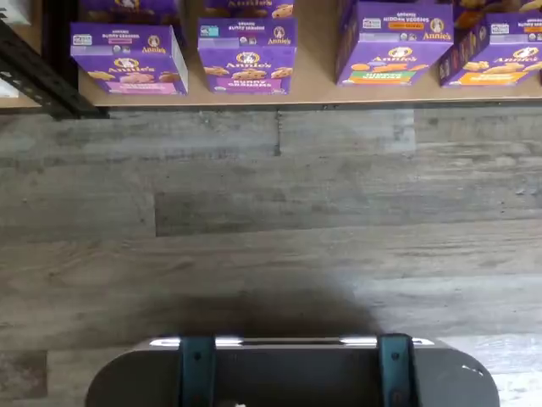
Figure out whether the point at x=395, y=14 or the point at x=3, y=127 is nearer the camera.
The point at x=395, y=14.
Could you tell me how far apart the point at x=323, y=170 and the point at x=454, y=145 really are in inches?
10.2 inches.
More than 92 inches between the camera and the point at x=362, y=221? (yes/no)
No.
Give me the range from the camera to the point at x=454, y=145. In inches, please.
39.1 inches.
